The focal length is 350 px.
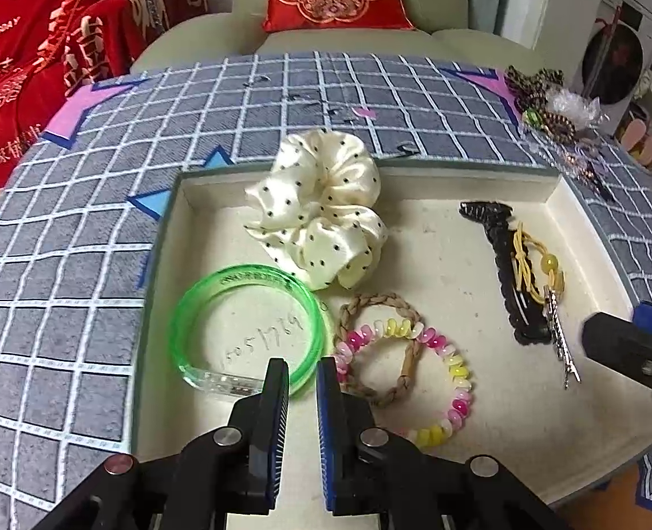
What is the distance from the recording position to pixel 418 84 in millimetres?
365

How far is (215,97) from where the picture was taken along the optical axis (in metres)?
0.328

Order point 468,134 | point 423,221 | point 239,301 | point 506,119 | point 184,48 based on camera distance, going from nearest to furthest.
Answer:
1. point 239,301
2. point 423,221
3. point 468,134
4. point 506,119
5. point 184,48

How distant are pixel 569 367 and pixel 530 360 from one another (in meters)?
0.030

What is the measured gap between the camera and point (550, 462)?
0.139 meters

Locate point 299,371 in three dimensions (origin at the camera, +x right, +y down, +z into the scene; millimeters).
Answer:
(-12, 50, 161)

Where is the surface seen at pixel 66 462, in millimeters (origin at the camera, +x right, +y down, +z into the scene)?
(-136, 104, 126)

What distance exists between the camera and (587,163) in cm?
30.0

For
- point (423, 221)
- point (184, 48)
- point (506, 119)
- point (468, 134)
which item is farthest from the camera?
point (184, 48)

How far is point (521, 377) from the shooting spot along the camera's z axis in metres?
0.168

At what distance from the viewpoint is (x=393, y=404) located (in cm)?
15.8

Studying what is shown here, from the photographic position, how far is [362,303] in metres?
0.187

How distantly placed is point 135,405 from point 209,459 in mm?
79

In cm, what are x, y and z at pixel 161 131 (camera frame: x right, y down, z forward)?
(-15.4, -12.8, 29.1)

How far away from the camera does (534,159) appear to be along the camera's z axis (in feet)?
0.961

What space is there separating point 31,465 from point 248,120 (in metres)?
0.315

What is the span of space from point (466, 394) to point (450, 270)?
0.255ft

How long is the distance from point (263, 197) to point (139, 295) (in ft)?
0.318

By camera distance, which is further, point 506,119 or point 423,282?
point 506,119

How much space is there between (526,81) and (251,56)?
14.08 inches

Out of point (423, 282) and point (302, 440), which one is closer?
point (302, 440)

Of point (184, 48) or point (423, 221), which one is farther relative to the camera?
point (184, 48)

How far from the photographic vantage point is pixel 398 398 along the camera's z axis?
0.160 metres
